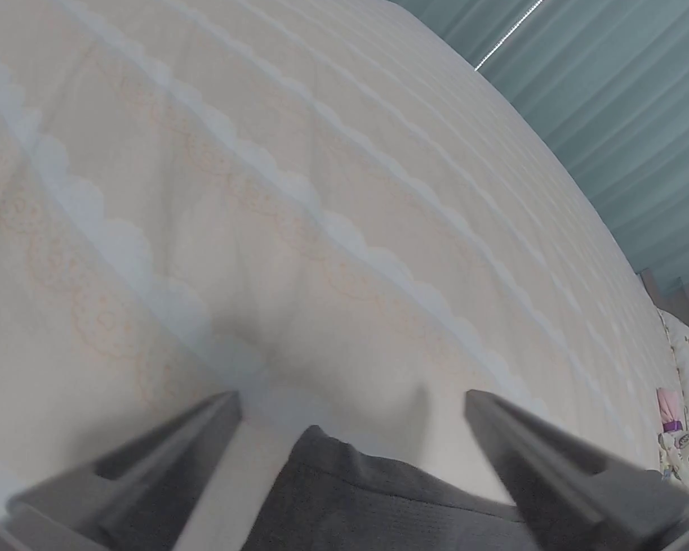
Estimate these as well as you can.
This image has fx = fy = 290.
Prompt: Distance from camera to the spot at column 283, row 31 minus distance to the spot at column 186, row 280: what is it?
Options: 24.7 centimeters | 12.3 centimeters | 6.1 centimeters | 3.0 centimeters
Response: 12.3 centimeters

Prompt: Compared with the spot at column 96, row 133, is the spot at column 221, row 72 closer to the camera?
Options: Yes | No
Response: No

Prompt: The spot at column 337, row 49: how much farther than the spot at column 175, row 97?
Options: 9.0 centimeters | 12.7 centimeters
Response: 12.7 centimeters

